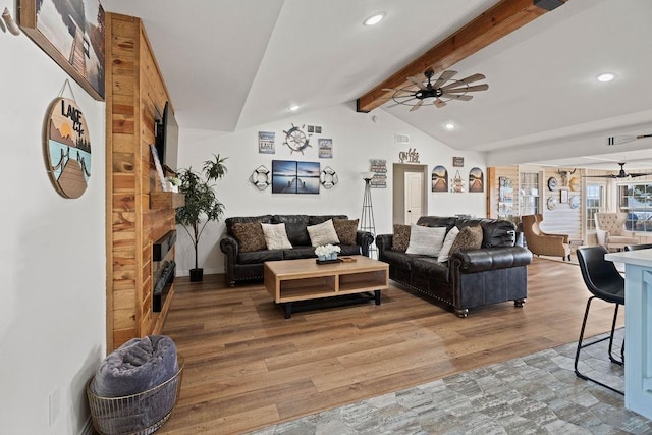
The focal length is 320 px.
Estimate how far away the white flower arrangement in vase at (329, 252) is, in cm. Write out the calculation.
Edges: (314, 252), (340, 250)
Physical size: about 30.2 cm
Apparent size = sqrt((340 - 314)^2 + (252 - 250)^2) = 26 px
Distance from the camera = focal length * physical size / apparent size = 320 * 30.2 / 26 = 371.7 cm
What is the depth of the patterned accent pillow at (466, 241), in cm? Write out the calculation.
Edges: (454, 240), (482, 240)
Physical size: about 30.8 cm
Apparent size = 482 - 454 = 28 px
Distance from the camera = focal length * physical size / apparent size = 320 * 30.8 / 28 = 352.0 cm
